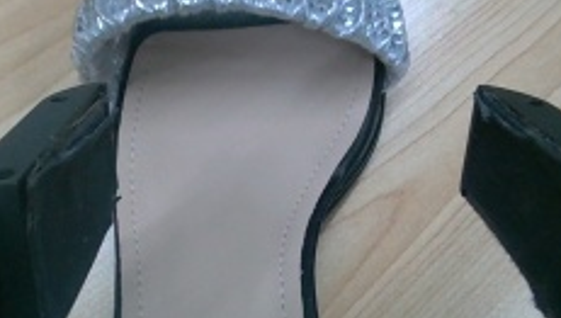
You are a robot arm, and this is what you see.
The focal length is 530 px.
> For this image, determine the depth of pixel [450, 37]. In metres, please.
Roughly 0.192 metres
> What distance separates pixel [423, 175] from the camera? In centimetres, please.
Roughly 17.6 centimetres
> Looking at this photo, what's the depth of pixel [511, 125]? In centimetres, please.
Roughly 9.3 centimetres
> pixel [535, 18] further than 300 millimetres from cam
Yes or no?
No
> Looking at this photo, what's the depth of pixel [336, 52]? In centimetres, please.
Roughly 16.9 centimetres
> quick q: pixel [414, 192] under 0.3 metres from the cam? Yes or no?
Yes
